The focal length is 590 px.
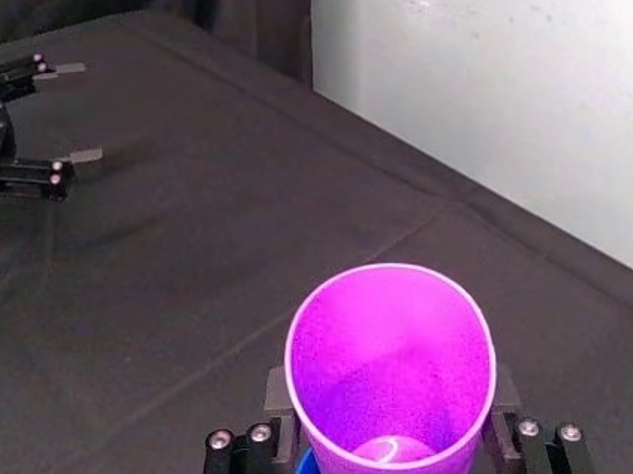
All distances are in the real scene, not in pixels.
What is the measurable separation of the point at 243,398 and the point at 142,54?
0.506 meters

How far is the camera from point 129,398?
1.165 feet

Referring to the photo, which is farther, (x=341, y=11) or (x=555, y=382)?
(x=341, y=11)

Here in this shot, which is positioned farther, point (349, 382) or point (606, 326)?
point (606, 326)

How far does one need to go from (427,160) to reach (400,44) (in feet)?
1.349

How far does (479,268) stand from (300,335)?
278mm

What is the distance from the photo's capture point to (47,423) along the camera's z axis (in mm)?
346

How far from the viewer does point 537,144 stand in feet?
2.438

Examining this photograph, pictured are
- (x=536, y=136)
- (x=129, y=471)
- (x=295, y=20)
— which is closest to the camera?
(x=129, y=471)

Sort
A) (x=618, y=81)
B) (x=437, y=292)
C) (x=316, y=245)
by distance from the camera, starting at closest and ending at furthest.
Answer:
(x=437, y=292)
(x=316, y=245)
(x=618, y=81)

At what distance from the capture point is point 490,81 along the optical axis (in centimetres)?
76.1

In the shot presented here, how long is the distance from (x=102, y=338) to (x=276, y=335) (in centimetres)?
11.1

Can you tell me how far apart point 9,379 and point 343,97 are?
787 mm

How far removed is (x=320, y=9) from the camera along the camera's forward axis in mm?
980

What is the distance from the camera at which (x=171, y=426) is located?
0.340 m

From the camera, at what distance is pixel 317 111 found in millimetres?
596

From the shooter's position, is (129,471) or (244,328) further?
(244,328)

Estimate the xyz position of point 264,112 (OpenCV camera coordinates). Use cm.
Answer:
(-5.3, -12.7, 59.7)

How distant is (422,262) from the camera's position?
1.401 ft

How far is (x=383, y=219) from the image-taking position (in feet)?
1.528

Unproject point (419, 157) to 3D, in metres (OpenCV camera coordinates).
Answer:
(0.094, -0.072, 0.526)

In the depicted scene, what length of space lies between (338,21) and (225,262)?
652 millimetres

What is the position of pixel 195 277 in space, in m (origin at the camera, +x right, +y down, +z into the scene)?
(-0.085, 0.028, 0.427)
